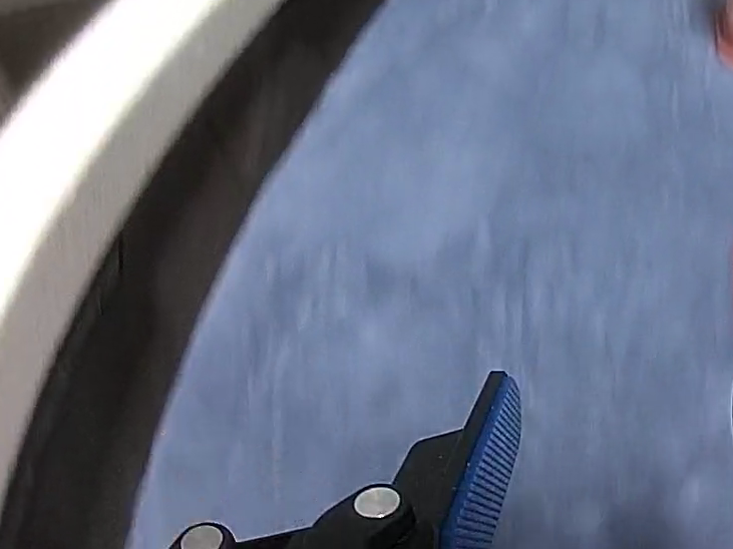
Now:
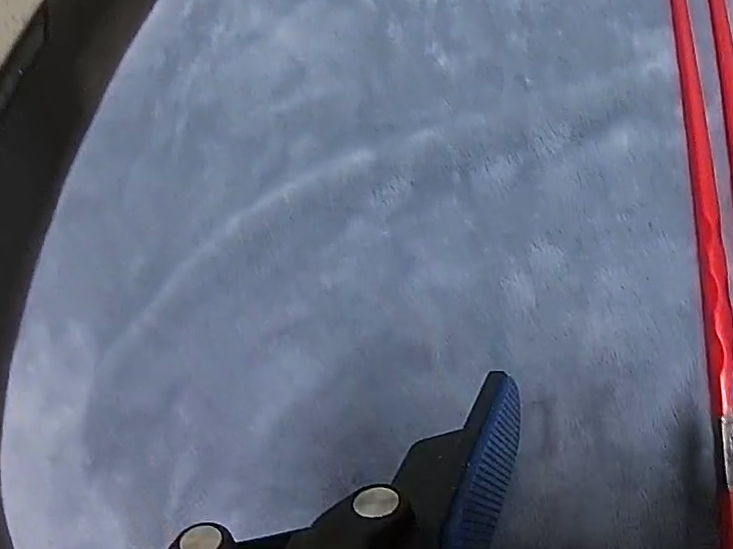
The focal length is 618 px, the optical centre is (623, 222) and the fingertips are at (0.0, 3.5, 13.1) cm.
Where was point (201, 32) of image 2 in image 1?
[286, 309]
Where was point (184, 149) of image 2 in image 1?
[284, 444]
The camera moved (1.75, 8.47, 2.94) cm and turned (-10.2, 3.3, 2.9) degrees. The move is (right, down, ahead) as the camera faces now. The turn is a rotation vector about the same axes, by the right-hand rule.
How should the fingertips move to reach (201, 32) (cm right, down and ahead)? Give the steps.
In image 1: (286, 309)
Lens distortion: too large to triangulate
Estimated depth ≈ 21.0 cm
Right of the camera ≈ -18.1 cm
Down from the camera ≈ -8.1 cm
From the fingertips = (right, down, depth) - fingertips = (-18.1, -8.1, 21.0) - (0.0, 3.5, 13.1) = (-18.1, -11.6, 7.9) cm
Between the fingers? no
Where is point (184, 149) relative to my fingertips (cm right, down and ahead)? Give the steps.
In image 1: (284, 444)
Lens distortion: too large to triangulate
Estimated depth ≈ 18.3 cm
Right of the camera ≈ -16.1 cm
Down from the camera ≈ -2.7 cm
From the fingertips = (right, down, depth) - fingertips = (-16.1, -2.7, 18.3) - (0.0, 3.5, 13.1) = (-16.1, -6.2, 5.2) cm
Between the fingers? no
